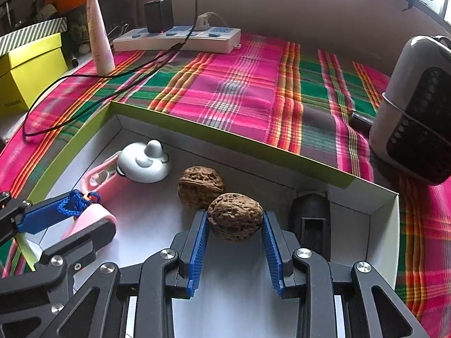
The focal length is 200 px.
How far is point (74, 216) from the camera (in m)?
0.100
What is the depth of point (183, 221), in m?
0.128
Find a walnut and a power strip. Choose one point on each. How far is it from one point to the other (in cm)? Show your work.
Walnut: pixel (235, 216), depth ≈ 10.3 cm
Power strip: pixel (214, 39), depth ≈ 27.0 cm
Gap in the image plane ≈ 22.2 cm
Depth gap = 27.0 − 10.3 = 16.7 cm
Straight-line distance = √(gap in the image plane² + depth gap²) = √(22.2² + 16.7²) = 27.8 cm
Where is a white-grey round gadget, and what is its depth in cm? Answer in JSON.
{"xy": [141, 162], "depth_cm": 12.4}
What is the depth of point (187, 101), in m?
0.202
